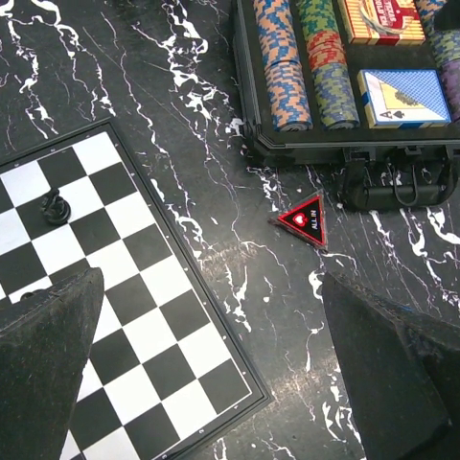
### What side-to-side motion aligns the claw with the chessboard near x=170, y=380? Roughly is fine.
About 39 millimeters to the left, I think.

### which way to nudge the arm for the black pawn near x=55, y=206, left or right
Easy: left.

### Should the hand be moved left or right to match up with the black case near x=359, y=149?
For the black case near x=359, y=149, it's right.

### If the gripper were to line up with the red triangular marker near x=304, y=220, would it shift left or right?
Right for the red triangular marker near x=304, y=220.

